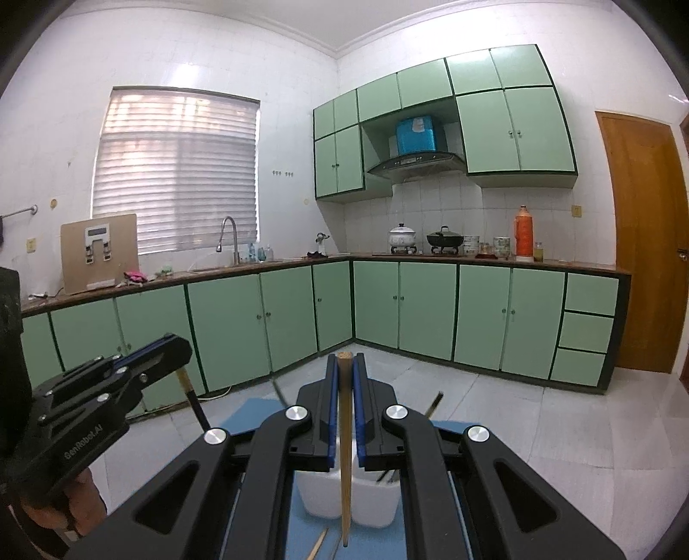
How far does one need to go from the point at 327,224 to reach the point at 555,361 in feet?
7.902

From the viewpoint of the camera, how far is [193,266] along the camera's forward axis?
1.756 meters

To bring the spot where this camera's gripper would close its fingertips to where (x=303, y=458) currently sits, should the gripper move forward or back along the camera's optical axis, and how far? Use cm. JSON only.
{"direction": "back", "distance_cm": 6.6}

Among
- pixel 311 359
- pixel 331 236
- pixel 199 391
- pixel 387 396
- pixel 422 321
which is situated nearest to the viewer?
pixel 387 396

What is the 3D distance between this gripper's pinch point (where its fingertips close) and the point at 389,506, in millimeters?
278

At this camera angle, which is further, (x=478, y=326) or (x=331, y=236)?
(x=331, y=236)

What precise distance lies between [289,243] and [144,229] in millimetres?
1307

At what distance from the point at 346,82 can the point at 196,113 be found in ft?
6.351

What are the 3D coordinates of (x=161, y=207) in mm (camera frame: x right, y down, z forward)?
(-1329, -630, 1514)

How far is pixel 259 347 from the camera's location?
1648 millimetres

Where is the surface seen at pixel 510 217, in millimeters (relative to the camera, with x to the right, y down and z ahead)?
(1310, -607, 1739)

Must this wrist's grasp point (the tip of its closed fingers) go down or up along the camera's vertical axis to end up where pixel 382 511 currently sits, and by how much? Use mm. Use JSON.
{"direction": "down", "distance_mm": 257}

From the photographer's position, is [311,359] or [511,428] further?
[311,359]

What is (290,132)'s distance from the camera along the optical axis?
2.249 m

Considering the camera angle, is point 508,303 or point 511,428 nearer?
point 511,428

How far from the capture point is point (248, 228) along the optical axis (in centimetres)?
207.6

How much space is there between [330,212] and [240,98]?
1.540 m

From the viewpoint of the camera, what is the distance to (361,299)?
2.243 meters

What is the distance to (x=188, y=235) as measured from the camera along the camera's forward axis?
1703 millimetres

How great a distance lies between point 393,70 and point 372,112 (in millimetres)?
897

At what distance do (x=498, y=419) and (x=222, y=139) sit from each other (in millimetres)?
2753

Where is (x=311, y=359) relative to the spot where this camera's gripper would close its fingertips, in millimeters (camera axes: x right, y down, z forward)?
(-269, 482, 1928)

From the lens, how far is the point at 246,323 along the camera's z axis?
1.571m

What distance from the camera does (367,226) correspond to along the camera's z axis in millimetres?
2731

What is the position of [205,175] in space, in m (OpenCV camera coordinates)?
(-1.098, -0.939, 1.733)

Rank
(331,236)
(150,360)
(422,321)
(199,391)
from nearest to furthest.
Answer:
(150,360) < (199,391) < (422,321) < (331,236)

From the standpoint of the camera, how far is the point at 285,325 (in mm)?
1796
